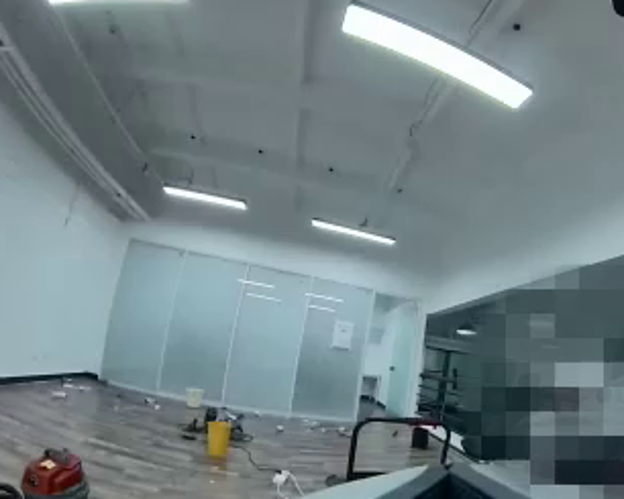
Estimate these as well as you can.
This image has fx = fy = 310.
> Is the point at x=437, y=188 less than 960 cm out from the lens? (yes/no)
yes
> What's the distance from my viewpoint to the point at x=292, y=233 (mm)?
5837 mm
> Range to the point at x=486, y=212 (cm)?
403.1 cm
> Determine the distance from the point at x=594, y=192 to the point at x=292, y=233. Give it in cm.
471.9 cm
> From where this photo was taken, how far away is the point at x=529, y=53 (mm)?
2017 mm
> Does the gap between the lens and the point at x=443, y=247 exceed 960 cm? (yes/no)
no
